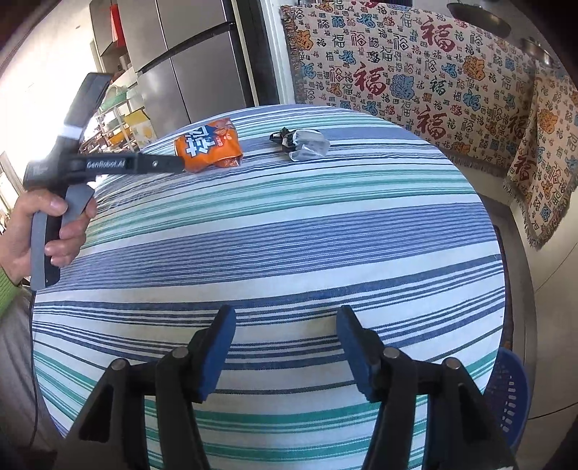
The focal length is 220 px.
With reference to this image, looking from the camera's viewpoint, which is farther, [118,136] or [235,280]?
[118,136]

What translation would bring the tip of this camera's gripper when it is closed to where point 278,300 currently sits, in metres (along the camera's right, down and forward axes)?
(-0.005, -0.005, 0.009)

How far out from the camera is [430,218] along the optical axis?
6.41 inches

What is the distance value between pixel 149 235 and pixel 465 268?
0.29 metres

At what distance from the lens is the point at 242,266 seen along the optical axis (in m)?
0.16

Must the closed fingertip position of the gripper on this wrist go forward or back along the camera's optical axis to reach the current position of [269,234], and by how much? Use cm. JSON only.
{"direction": "forward", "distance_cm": 4.6}

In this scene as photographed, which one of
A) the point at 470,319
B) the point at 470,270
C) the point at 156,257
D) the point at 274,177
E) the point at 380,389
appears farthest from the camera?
the point at 274,177

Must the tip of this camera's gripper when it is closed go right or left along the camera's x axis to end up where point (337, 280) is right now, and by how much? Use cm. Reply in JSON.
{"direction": "right", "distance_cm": 3.3}

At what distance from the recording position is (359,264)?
0.15m

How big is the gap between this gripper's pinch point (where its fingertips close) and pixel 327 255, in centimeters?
5.1

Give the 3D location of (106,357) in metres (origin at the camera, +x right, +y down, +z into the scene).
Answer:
(-0.142, 0.085, 0.119)

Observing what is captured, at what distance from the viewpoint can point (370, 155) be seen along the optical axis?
0.774 feet

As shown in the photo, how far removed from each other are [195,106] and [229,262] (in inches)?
43.32

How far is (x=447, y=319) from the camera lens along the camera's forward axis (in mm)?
109

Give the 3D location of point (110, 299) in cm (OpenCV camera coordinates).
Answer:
(-15.8, 4.5, 15.2)

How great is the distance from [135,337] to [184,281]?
60mm

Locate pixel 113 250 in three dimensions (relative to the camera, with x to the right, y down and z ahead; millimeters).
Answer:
(-188, 0, 193)

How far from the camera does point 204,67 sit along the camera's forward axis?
0.69 meters

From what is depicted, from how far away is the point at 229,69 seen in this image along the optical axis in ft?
2.24

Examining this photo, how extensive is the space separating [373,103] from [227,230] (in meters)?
0.77

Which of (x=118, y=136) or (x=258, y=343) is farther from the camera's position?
(x=118, y=136)

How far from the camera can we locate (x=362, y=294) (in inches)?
5.19

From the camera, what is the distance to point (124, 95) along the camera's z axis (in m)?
1.21

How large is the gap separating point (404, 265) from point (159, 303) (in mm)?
181

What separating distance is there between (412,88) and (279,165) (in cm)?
68.2

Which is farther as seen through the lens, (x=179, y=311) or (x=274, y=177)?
(x=274, y=177)

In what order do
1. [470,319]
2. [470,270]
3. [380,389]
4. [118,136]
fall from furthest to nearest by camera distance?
[118,136], [470,270], [470,319], [380,389]
